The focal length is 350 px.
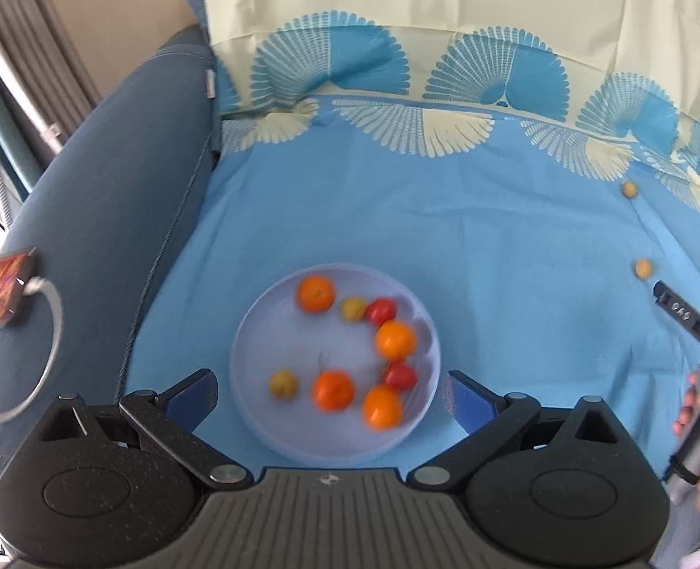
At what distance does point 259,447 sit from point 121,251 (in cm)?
24.0

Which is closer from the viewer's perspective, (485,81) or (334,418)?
(334,418)

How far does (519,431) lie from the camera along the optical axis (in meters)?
0.072

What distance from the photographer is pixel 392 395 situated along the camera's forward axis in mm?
281

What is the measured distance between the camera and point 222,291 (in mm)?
361

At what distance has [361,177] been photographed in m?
0.440

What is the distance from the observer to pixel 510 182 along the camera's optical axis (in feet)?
1.399

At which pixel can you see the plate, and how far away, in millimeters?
(258, 331), 329 millimeters

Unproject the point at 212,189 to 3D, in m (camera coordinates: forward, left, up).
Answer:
(0.456, 0.195, 0.137)

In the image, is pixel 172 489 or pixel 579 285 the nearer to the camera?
pixel 172 489

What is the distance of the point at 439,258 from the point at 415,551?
35.7cm

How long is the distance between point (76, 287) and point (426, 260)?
1.176 feet

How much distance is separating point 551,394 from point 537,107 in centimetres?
46.7

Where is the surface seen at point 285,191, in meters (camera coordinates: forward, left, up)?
(0.433, 0.082, 0.120)

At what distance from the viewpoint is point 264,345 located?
1.066 ft

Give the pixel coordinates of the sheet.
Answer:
[504,238]

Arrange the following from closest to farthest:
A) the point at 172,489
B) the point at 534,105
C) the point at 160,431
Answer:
the point at 172,489 → the point at 160,431 → the point at 534,105

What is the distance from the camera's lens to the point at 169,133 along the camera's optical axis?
14.92 inches

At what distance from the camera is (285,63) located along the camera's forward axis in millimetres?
441
